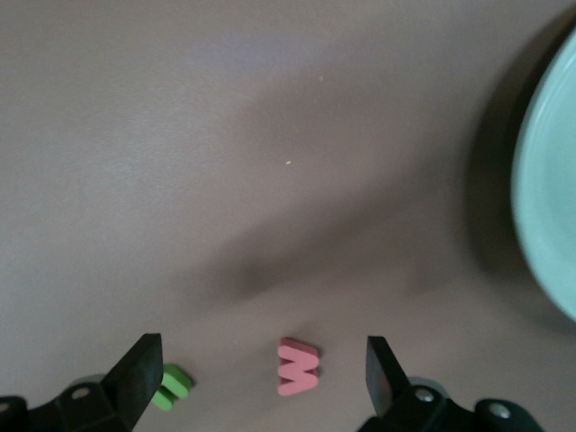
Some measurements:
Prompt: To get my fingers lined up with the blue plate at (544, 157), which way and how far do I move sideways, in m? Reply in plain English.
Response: Relative to the jaws, the side-to-side position of the blue plate at (544, 157) is 0.137 m right.

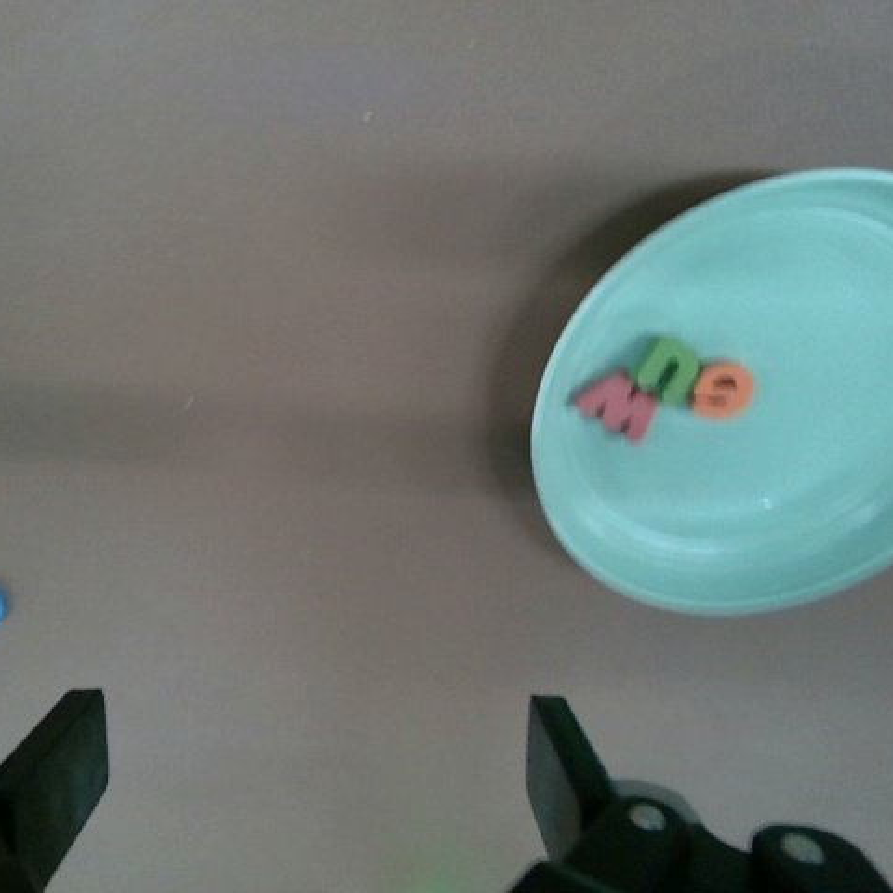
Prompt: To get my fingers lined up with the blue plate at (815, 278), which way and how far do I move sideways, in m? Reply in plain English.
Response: Relative to the jaws, the side-to-side position of the blue plate at (815, 278) is 0.191 m right.

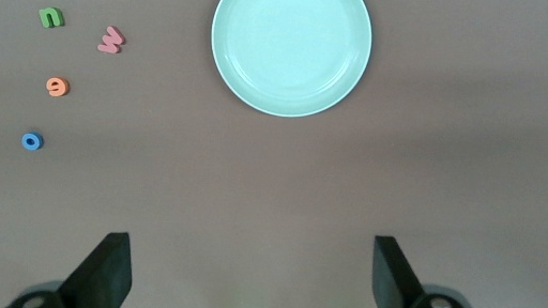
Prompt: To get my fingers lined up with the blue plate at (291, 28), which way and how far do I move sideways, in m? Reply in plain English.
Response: Relative to the jaws, the side-to-side position of the blue plate at (291, 28) is 0.025 m right.

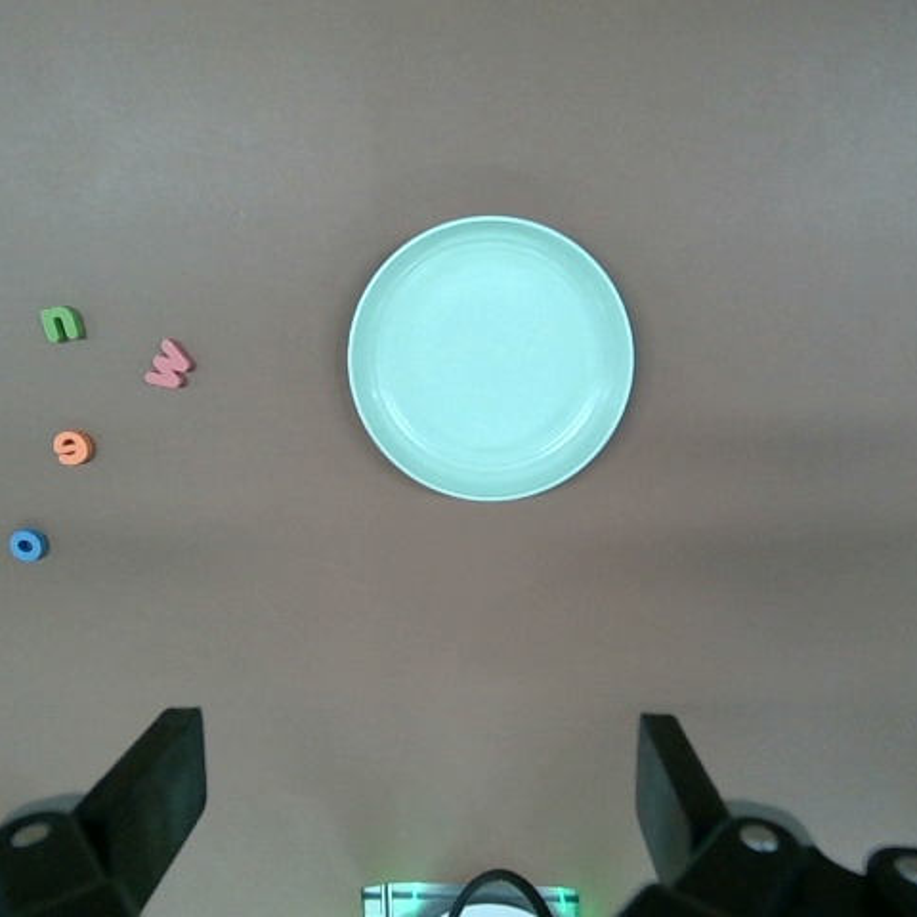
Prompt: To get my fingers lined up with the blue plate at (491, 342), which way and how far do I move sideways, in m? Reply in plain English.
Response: Relative to the jaws, the side-to-side position of the blue plate at (491, 342) is 0.025 m right.

